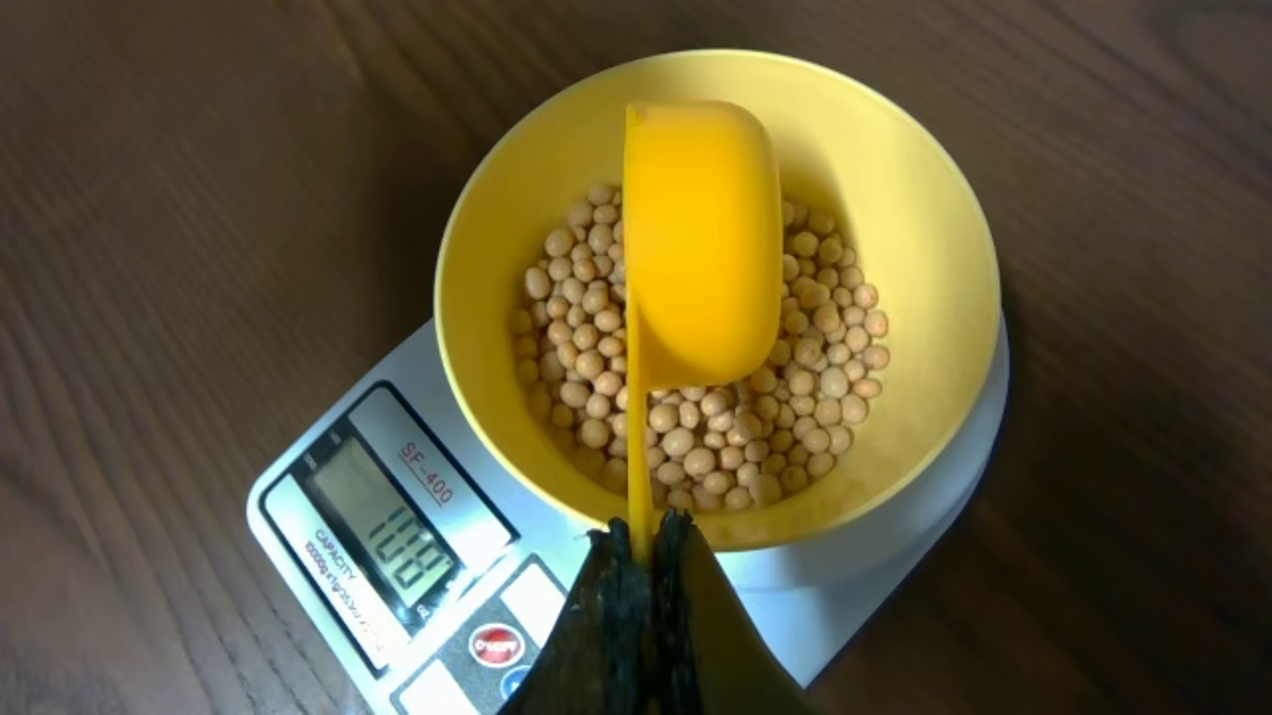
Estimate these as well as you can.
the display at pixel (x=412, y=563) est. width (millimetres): 17
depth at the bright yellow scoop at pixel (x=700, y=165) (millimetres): 120
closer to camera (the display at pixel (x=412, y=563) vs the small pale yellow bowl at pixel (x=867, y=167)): small pale yellow bowl
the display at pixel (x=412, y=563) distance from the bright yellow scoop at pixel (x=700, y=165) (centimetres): 13.7
